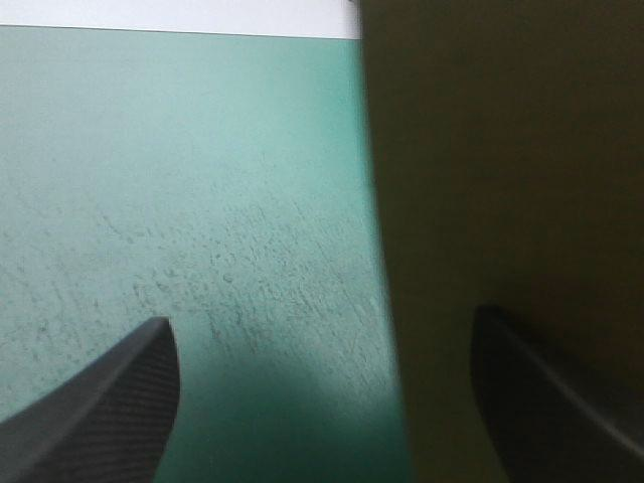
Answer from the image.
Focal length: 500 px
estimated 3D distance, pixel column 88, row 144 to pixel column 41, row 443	0.454 m
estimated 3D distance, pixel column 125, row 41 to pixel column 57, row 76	0.111 m
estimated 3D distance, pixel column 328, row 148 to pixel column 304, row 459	0.382 m
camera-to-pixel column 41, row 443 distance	0.069 m
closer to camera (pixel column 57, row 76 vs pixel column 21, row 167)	pixel column 21, row 167
